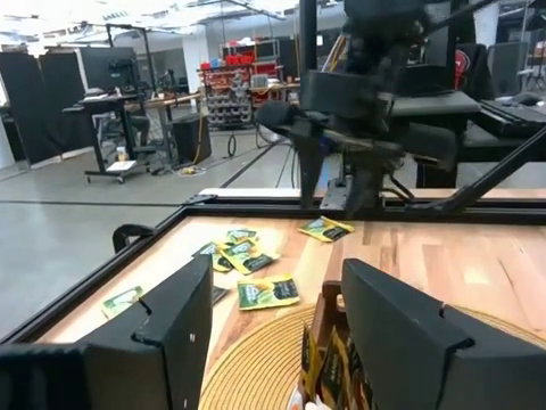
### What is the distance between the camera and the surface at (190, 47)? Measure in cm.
546.8 centimetres

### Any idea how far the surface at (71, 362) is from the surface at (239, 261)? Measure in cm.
53.5 centimetres

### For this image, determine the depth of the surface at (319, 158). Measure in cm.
37.0 centimetres

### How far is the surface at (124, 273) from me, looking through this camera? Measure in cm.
55.8 centimetres

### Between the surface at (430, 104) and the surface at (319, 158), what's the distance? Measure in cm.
71.1 centimetres

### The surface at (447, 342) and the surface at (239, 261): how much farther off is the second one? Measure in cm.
50.0 centimetres

